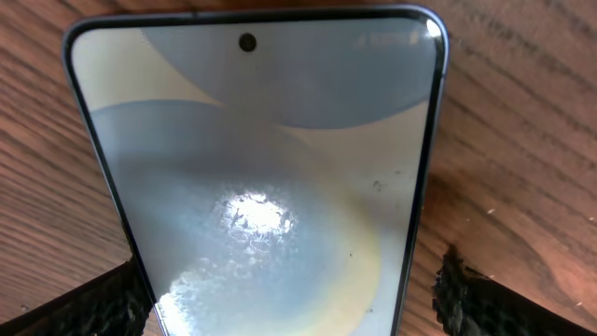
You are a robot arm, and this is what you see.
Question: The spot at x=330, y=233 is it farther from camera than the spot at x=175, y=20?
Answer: Yes

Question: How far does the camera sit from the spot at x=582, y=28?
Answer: 2.6 in

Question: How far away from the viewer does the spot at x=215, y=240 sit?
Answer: 3.3 in

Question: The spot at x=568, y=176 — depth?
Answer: 3.2 in

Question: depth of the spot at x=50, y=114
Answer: 2.9 in

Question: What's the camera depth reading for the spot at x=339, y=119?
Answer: 2.7 in

